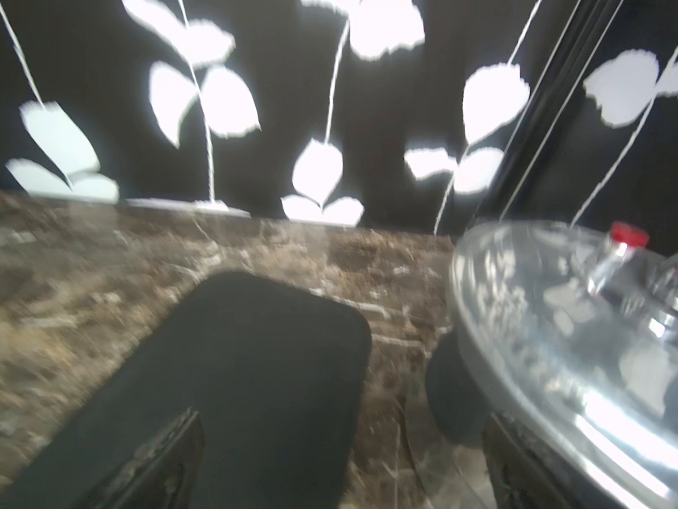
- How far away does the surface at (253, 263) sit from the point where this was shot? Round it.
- Approximately 35 centimeters.
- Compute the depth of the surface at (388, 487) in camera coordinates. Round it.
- Approximately 20 centimeters.
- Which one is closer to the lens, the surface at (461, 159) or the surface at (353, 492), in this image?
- The surface at (353, 492).
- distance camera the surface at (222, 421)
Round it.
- Approximately 22 centimeters.
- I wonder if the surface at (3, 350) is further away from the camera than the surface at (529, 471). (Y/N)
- Y.
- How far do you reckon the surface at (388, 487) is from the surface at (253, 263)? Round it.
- Approximately 25 centimeters.
